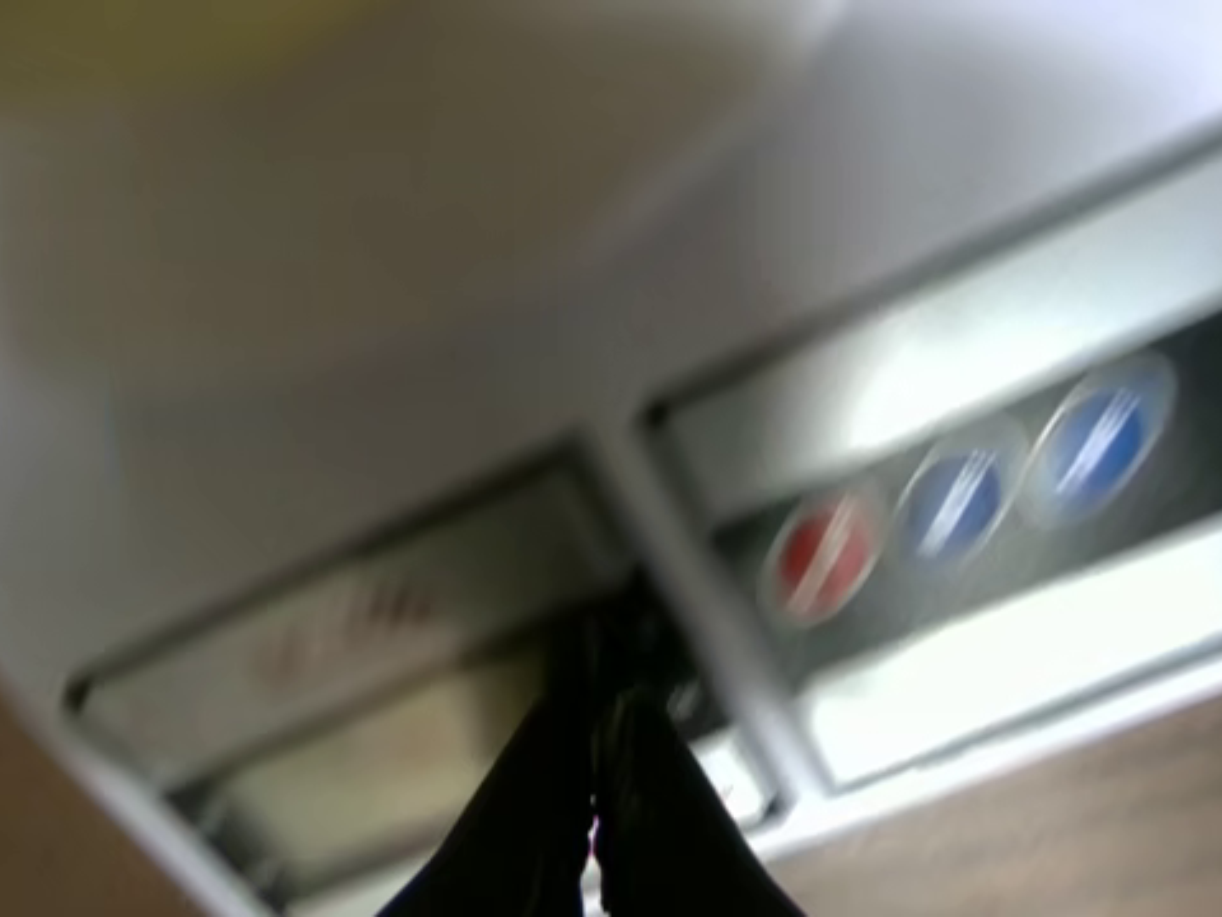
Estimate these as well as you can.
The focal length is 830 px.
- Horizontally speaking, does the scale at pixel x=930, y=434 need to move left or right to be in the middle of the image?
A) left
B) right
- A) left
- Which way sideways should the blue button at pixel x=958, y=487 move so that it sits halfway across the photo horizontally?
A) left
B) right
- A) left
